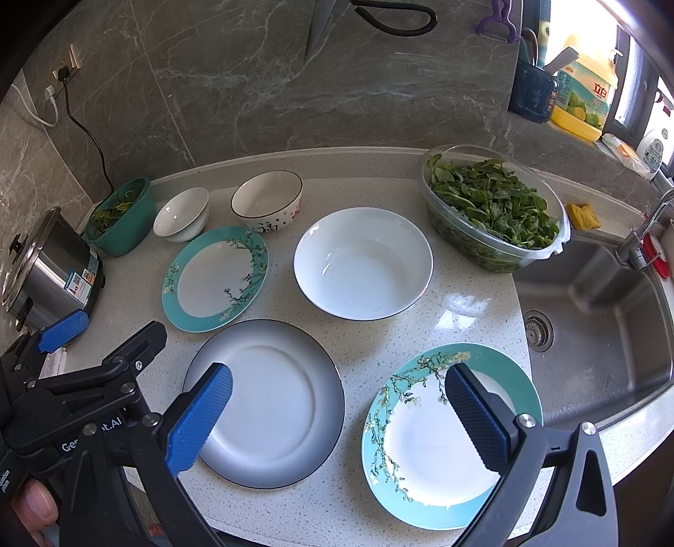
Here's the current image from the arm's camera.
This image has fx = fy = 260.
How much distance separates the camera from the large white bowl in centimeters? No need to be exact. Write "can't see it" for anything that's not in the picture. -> The camera is 34 centimeters from the large white bowl.
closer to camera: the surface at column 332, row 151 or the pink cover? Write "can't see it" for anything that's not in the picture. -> can't see it
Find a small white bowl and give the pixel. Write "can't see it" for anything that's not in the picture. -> column 182, row 213
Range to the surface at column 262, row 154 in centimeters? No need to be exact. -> Depth: 43 centimeters.
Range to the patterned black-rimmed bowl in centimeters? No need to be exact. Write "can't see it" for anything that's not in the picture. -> Somewhere near 43 centimeters.
